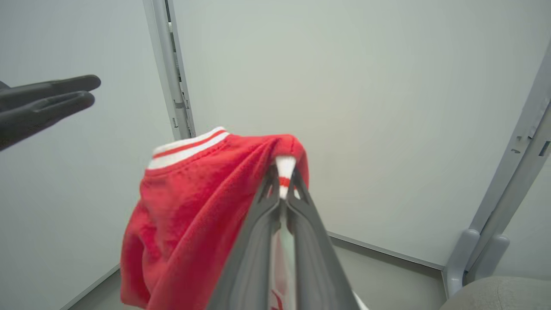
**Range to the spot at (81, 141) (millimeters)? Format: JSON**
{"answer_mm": 514}

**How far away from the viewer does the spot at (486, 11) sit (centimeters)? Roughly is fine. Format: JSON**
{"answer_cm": 39}

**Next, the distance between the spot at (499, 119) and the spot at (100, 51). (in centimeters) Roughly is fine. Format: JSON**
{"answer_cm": 96}

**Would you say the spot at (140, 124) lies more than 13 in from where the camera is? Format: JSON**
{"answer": true}

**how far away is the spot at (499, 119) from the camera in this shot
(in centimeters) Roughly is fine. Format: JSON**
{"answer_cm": 45}

